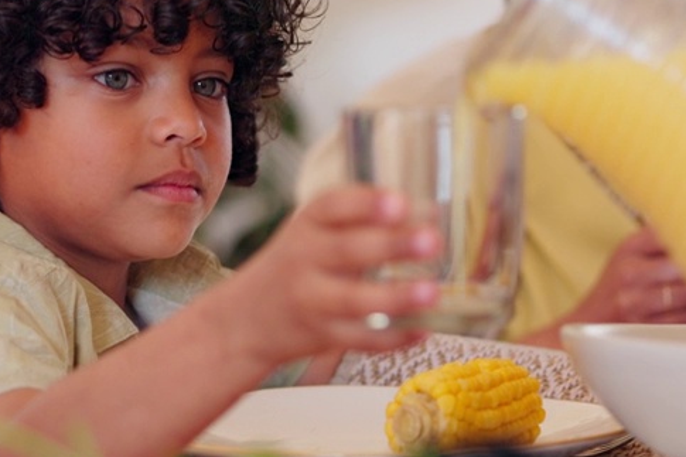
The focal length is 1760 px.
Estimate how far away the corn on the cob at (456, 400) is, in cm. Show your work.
Opposite edges: (385, 412), (543, 400)
Real size ≈ 9.1 cm
Size in the image = √((543 - 385)² + (412 - 400)²) = 158 px
Distance from the camera = focal length × real size / size in the image = 1760 × 9.1 / 158 = 101.4 cm
